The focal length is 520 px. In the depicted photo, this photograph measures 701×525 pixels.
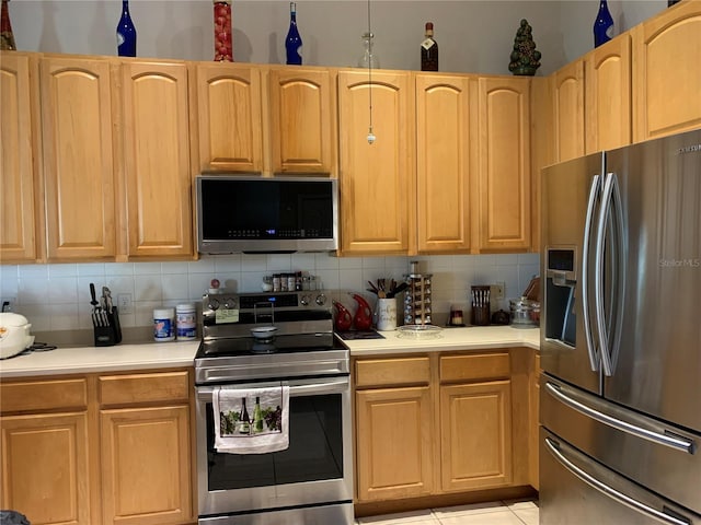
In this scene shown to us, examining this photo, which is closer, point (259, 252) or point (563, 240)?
point (563, 240)

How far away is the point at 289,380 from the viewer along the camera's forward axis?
2479mm

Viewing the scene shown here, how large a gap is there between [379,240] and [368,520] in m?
1.47

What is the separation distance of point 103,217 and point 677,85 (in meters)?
2.63

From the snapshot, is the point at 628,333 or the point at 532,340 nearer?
the point at 628,333

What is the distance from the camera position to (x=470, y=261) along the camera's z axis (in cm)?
335

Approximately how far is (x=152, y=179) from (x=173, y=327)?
82 centimetres

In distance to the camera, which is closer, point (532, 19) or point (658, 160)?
point (658, 160)

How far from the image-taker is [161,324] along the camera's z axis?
285 cm

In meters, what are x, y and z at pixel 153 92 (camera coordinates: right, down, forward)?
(-0.99, -0.86, 2.64)

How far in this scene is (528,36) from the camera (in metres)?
3.09

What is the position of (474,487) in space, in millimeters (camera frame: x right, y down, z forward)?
(658, 1192, 2771)

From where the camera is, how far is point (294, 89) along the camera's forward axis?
9.05 feet

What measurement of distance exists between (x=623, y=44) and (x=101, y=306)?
2888 mm

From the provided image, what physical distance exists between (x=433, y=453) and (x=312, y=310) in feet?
3.26

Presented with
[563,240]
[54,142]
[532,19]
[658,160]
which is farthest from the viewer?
[532,19]

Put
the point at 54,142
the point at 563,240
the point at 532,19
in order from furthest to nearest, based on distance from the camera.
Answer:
the point at 532,19
the point at 54,142
the point at 563,240

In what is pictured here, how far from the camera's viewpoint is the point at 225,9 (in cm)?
278

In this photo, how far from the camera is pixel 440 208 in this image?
296 centimetres

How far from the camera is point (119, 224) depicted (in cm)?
264

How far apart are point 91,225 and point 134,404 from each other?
0.91 m

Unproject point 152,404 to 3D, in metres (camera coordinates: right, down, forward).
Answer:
(-0.92, 0.66, 2.43)

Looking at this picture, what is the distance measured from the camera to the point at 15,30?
2807 mm
